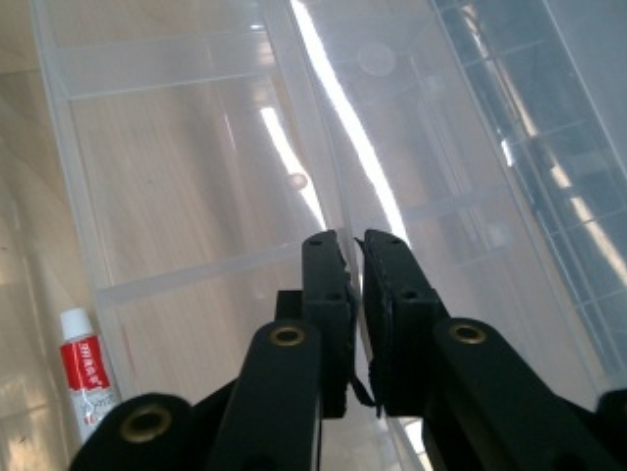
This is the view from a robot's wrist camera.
camera to pixel x=167, y=324 distance pls
I need it in millimeters. Leave out the unit.
266
Estimate how far from the lens pixel x=236, y=179 is. I need it in millimeters. Leave out the unit.
302
Taking depth into account, what's the distance between pixel x=24, y=136 and pixel x=114, y=122? I need it in millimeters. Leave out the unit.
55
